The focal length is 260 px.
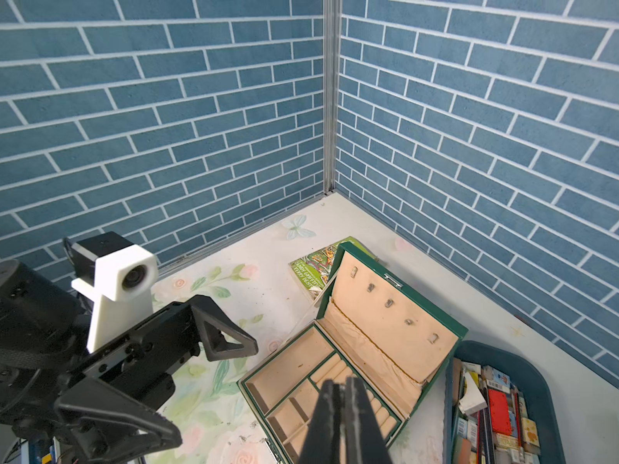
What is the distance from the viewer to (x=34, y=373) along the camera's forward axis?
0.808 feet

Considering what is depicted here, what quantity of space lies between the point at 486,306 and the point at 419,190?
0.32 metres

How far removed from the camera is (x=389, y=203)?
0.79 m

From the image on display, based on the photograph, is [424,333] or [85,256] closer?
[85,256]

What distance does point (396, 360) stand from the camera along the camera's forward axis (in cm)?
42.2

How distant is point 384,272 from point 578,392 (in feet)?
1.56

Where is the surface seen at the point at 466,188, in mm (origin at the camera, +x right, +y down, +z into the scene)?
(368, -94, 576)

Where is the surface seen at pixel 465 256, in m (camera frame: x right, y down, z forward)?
(0.411, 0.059, 0.643)

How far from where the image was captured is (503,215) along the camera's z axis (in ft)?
1.73

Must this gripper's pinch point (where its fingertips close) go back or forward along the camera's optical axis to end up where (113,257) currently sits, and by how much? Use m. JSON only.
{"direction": "forward", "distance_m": 0.136}

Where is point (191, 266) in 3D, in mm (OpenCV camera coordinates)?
(-299, 84, 704)

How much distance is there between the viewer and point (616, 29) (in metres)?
0.32

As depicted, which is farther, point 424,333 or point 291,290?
point 291,290

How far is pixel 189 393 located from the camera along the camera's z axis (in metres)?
0.49

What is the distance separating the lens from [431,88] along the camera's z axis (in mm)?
558

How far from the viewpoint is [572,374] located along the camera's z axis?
0.47m

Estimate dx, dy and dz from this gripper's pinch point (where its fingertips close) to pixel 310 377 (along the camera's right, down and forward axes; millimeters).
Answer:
(-6, 180, 351)

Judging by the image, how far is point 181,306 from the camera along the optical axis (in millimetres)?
253

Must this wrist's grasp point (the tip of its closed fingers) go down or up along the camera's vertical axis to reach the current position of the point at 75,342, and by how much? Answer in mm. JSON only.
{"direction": "down", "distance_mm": 40}

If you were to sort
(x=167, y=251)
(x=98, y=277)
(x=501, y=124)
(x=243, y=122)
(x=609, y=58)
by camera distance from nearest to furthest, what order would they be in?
(x=98, y=277)
(x=609, y=58)
(x=501, y=124)
(x=243, y=122)
(x=167, y=251)

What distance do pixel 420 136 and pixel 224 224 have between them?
59.4 cm

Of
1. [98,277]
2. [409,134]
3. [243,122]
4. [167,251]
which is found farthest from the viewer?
[167,251]

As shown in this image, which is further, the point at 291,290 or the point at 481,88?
the point at 291,290

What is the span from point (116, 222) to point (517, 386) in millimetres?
891

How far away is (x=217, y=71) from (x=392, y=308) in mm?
584

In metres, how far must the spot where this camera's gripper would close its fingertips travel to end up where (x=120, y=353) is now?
0.20

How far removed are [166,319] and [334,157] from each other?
0.78m
